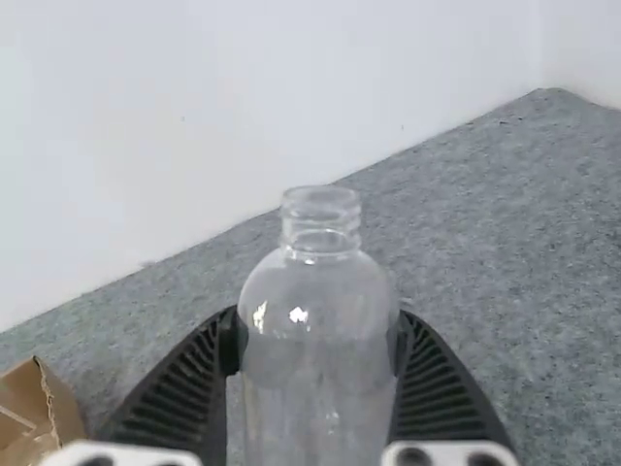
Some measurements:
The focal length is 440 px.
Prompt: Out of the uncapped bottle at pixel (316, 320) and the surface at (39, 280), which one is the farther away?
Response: The surface at (39, 280)

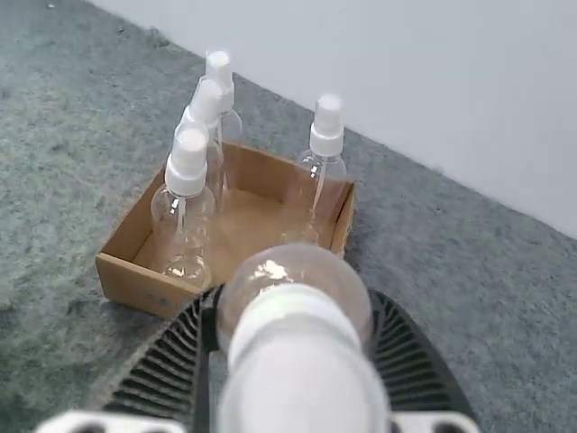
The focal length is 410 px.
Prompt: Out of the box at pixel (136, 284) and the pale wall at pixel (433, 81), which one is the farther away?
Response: The pale wall

